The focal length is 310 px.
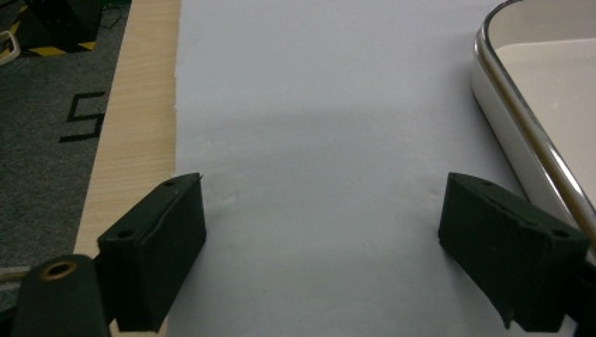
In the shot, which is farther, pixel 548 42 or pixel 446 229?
pixel 548 42

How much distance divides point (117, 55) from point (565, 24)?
3.842ft

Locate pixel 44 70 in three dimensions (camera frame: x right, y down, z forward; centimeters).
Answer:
(-82.8, -32.0, 98.7)

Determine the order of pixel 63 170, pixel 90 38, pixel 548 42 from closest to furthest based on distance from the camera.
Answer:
pixel 548 42 < pixel 63 170 < pixel 90 38

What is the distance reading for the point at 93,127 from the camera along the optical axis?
0.867 m

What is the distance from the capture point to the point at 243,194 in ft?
0.378

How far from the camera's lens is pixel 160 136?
0.148 meters

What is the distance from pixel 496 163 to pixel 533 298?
0.071m

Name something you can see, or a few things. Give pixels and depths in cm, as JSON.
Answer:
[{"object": "metal tray", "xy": [522, 127], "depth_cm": 9.8}]

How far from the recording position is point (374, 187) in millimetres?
115

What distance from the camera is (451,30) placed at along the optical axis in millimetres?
158

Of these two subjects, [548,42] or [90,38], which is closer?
[548,42]

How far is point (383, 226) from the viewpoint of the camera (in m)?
0.108

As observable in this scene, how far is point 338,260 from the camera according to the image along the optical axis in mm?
102

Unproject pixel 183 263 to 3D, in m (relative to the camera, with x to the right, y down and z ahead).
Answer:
(-0.029, 0.024, 0.078)

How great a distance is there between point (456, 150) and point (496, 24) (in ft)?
0.185

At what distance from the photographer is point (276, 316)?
94mm

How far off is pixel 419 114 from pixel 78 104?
1071mm
